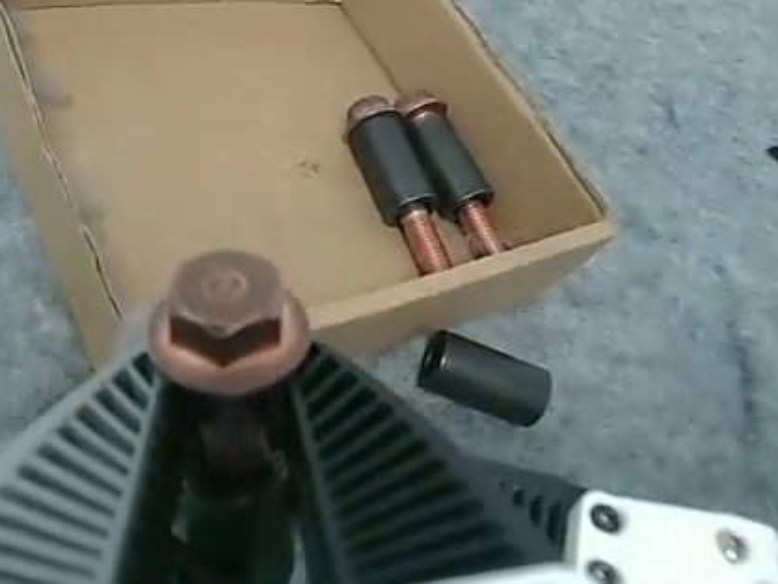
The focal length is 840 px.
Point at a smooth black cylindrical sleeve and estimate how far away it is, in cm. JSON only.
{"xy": [468, 372], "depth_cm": 22.9}
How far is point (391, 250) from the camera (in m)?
0.26
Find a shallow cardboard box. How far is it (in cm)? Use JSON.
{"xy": [170, 51], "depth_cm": 28.3}
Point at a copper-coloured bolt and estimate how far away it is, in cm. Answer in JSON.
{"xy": [460, 183], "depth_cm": 26.7}
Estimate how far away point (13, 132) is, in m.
0.23
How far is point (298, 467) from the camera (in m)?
0.10
